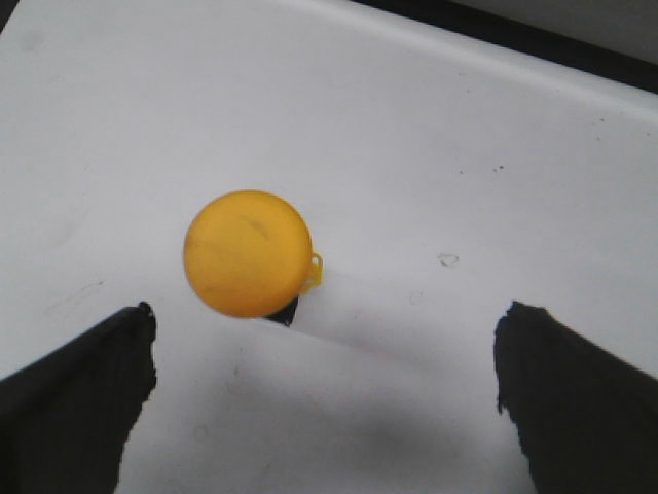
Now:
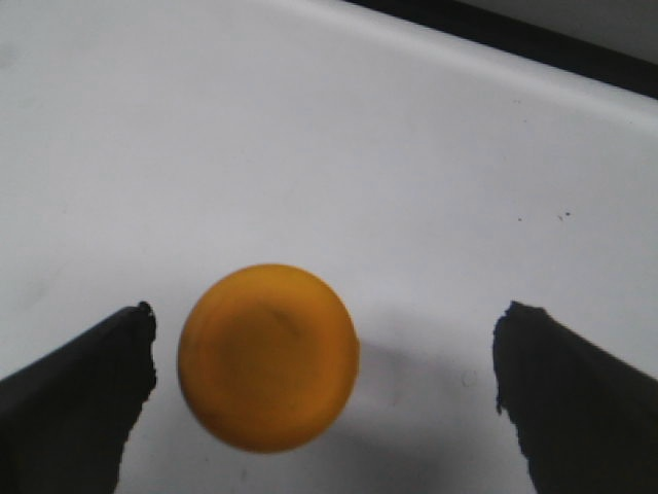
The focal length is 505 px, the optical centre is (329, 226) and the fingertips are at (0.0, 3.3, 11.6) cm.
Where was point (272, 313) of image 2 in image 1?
[249, 221]
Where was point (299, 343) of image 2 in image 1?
[268, 242]
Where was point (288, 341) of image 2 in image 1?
[261, 241]
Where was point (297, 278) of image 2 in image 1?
[267, 198]
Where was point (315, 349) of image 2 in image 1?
[280, 247]
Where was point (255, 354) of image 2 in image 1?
[238, 250]
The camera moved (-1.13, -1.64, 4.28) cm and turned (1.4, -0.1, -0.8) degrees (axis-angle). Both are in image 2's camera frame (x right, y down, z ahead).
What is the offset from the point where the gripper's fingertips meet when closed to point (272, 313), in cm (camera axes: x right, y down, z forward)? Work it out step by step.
Match in image 1: (249, 221)
Lens distortion: small
Without the rotation = (249, 221) rotated by (-1.4, 0.1, 0.8) degrees = (250, 232)
Shift in y = 232 - 313 = -81 px
Pixels from centre = 232 - 226 = 6 px
Depth = (focal length * move down - pixels from centre * move ahead) / shift = (505 * (-1.64) - 6 * 4.28) / (-81) = (-828.2 - 25.68) / (-81) = -853.88 / (-81) = 10.5 cm
Right of the camera = (x - centre x) * depth / focal length = (272 - 329) * 10.5 / 505 = -1.2 cm
Down from the camera = (y - centre y) * depth / focal length = (313 - 226) * 10.5 / 505 = 1.8 cm
From the fingertips = (right, down, depth) - fingertips = (-1.2, 1.8, 10.5) - (0.0, 3.3, 11.6) = (-1.2, -1.5, -1.1) cm
Between the fingers? maybe
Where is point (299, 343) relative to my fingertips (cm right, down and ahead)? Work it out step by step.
Match in image 1: (268, 242)
Lens distortion: small
Without the rotation = (268, 242) rotated by (-1.4, 0.1, 0.8) degrees = (269, 254)
Shift in y = 254 - 343 = -89 px
Pixels from centre = 254 - 226 = 28 px
Depth = (focal length * move down - pixels from centre * move ahead) / shift = (505 * (-1.64) - 28 * 4.28) / (-89) = (-828.2 - 119.84) / (-89) = -948.04 / (-89) = 10.7 cm
Right of the camera = (x - centre x) * depth / focal length = (299 - 329) * 10.7 / 505 = -0.6 cm
Down from the camera = (y - centre y) * depth / focal length = (343 - 226) * 10.7 / 505 = 2.5 cm
From the fingertips = (right, down, depth) - fingertips = (-0.6, 2.5, 10.7) - (0.0, 3.3, 11.6) = (-0.6, -0.8, -0.9) cm
Between the fingers? maybe
